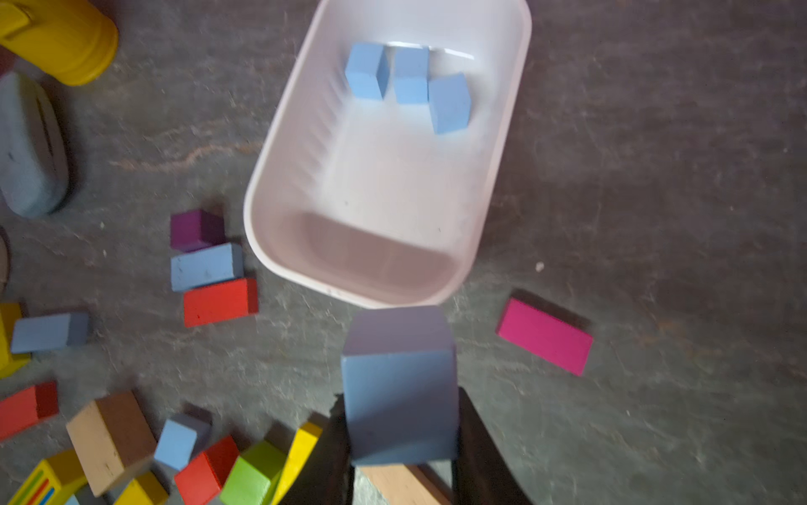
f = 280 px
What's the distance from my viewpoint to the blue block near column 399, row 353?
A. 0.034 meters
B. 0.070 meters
B.
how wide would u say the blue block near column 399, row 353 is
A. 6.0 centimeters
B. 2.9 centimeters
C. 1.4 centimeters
B.
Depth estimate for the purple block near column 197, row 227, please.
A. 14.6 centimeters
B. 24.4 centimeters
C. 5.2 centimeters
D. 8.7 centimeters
B.
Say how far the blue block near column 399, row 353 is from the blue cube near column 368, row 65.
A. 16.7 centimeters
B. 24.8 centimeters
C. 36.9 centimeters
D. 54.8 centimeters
B.
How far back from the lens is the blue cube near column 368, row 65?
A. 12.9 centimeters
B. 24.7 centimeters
B.
